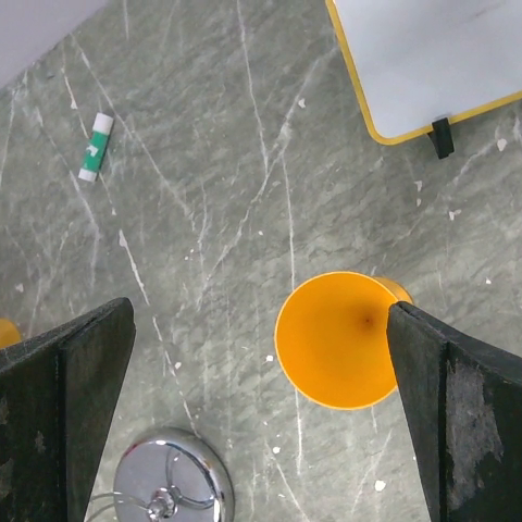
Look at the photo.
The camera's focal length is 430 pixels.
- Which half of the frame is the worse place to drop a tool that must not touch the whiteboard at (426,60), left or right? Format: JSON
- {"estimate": "right"}
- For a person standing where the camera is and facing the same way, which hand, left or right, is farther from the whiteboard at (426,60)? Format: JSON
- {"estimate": "left"}
